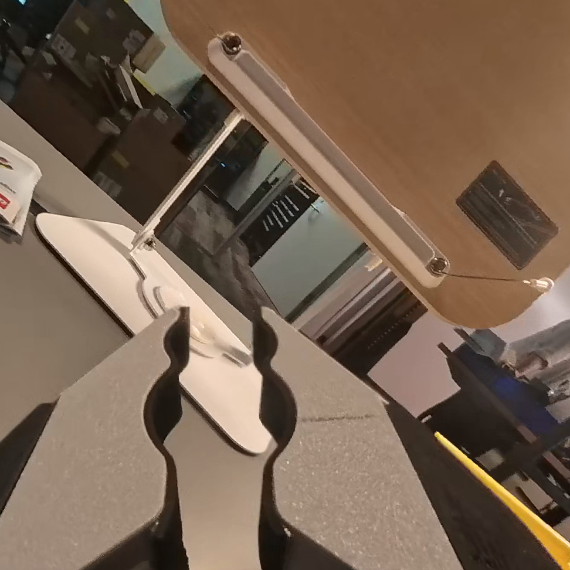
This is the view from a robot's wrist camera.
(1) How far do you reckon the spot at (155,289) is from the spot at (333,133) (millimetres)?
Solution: Around 168 millimetres, point to point.
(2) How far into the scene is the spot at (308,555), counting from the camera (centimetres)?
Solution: Approximately 6.4 centimetres.
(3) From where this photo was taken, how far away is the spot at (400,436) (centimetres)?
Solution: The spot at (400,436) sits about 8.8 centimetres away.
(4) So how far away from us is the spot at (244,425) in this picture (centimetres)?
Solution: The camera is 31.5 centimetres from the spot at (244,425).
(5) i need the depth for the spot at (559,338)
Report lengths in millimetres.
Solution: I'd say 2557 millimetres.
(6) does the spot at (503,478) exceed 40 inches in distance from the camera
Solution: no
